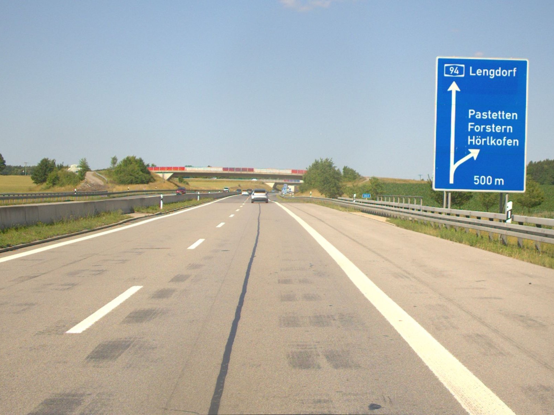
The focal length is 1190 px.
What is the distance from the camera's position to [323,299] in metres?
16.9

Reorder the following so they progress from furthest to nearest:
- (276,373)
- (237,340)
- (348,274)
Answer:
1. (348,274)
2. (237,340)
3. (276,373)

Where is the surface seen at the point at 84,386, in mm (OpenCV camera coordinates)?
(-1519, 1402, 9373)

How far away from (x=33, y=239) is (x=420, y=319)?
69.3ft

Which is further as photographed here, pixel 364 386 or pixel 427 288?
pixel 427 288

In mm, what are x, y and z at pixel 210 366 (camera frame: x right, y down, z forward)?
(-582, 1386, 10429)

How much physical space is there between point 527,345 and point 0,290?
931 centimetres

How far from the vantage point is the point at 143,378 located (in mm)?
9739

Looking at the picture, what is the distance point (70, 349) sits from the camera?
11.6 m

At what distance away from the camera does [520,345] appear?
11.9m

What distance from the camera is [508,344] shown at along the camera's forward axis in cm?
1196

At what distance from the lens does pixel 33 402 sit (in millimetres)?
8719

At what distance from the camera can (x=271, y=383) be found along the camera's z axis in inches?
373

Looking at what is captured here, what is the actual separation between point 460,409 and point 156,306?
781cm

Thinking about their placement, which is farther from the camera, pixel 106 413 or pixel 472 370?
pixel 472 370

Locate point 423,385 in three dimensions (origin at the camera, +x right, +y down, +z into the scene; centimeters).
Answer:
(116, 141, 942)

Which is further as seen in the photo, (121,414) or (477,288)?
(477,288)

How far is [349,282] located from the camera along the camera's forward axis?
64.9 ft

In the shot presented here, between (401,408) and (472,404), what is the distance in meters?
0.56

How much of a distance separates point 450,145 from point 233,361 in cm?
3989

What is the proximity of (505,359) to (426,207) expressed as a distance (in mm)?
39957

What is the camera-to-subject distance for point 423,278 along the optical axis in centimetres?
2072

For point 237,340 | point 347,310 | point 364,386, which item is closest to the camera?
point 364,386
